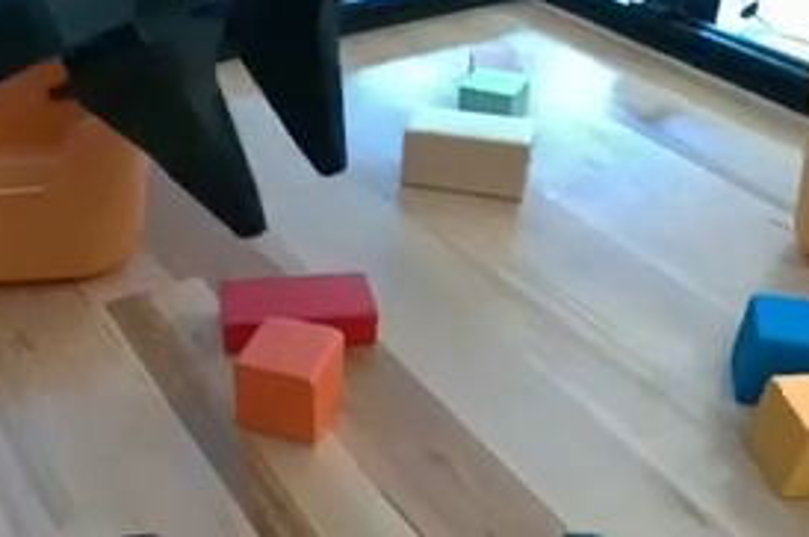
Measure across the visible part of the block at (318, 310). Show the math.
Real size ≈ 6.0 cm
Edges: (219, 315), (375, 308)
Apparent size = sqrt((375 - 219)^2 + (315 - 308)^2) = 156 px
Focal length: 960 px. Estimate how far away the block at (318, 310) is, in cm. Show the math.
Distance from the camera = focal length * real size / apparent size = 960 * 6.0 / 156 = 36.9 cm
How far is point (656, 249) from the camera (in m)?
0.430
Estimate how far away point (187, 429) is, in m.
0.344
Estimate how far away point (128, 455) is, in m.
0.334
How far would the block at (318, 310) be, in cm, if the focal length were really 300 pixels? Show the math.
Distance from the camera = focal length * real size / apparent size = 300 * 6.0 / 156 = 11.5 cm
